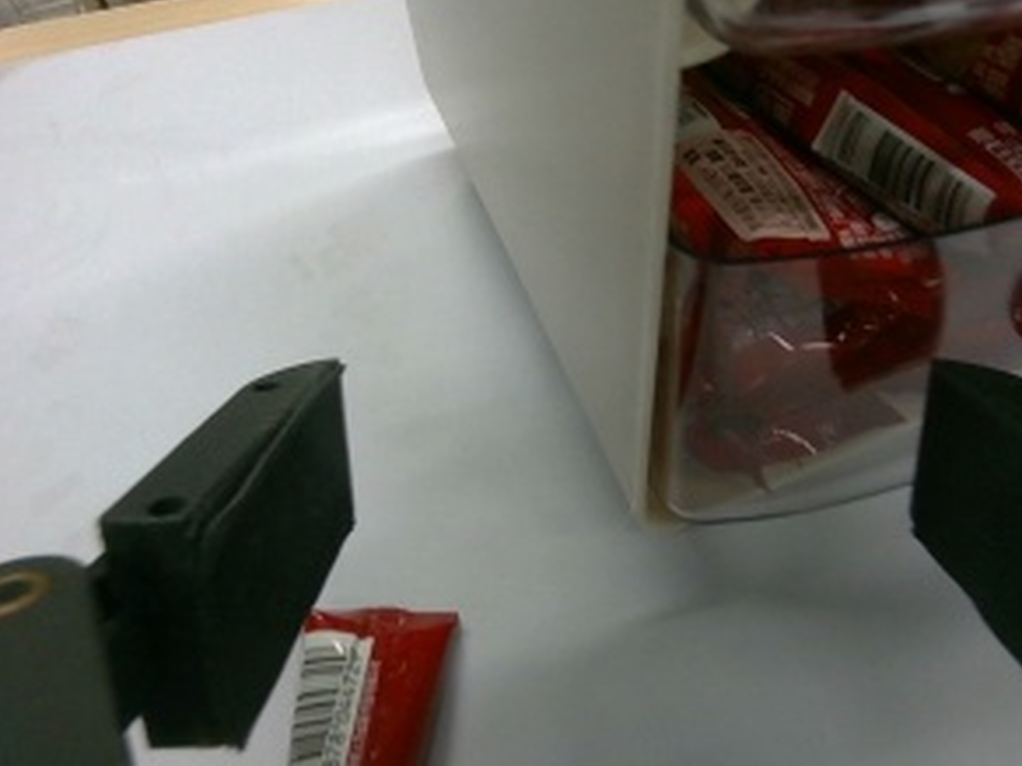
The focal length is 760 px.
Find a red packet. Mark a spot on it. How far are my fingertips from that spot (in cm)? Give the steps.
Where the fingertips would meet: pixel (635, 397), depth ≈ 11.4 cm
Red packet: pixel (372, 648), depth ≈ 12.6 cm
Forward = object depth − fingertip depth = 12.6 − 11.4 = 1.2 cm
Right of the fingertips ≈ -4.3 cm
Down from the fingertips ≈ 4.3 cm
Straight-line distance = √(forward² + right² + down²) = √(1.2² + (-4.3)² + 4.3²) = 6.2 cm
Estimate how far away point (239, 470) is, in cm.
7.3
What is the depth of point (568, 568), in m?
0.144
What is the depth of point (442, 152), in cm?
23.7
